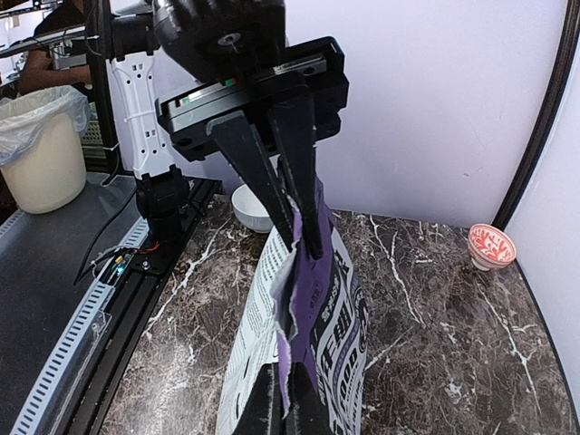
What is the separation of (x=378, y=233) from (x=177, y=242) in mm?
398

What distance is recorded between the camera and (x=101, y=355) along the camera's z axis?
1.186ft

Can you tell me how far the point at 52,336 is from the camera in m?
0.36

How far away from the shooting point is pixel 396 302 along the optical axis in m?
0.48

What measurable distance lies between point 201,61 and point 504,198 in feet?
2.65

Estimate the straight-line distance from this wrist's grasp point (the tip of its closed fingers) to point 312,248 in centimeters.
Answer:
6.3

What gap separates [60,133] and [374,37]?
26.39 inches

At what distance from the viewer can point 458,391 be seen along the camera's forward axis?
34.6 centimetres

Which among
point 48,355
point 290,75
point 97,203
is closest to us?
point 290,75

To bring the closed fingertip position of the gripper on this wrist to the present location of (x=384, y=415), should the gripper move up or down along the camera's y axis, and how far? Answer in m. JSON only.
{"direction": "down", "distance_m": 0.201}

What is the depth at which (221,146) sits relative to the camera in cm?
13.7

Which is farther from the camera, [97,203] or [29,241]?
[97,203]

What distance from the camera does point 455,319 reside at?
1.473 feet

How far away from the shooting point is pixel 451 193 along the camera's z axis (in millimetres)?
665

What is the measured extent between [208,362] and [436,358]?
0.33m

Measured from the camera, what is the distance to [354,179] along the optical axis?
688 mm

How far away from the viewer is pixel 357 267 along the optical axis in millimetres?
539

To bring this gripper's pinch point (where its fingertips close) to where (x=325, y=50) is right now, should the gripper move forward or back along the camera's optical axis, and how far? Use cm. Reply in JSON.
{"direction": "forward", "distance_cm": 4.9}

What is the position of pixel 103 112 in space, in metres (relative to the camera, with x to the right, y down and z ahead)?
(-0.428, -0.254, 0.636)

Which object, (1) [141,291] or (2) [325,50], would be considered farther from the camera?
(1) [141,291]

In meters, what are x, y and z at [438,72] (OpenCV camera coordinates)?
(0.310, -0.289, 0.514)

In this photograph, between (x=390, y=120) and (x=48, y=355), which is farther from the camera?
(x=390, y=120)

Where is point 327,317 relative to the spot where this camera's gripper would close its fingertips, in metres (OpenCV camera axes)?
(0.022, -0.004, 0.051)

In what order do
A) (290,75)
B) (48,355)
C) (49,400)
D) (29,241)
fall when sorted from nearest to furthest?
(290,75), (49,400), (48,355), (29,241)

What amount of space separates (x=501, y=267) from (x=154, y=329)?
2.053 feet

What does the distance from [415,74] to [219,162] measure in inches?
18.76

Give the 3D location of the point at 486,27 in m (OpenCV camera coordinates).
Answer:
(0.399, -0.371, 0.434)
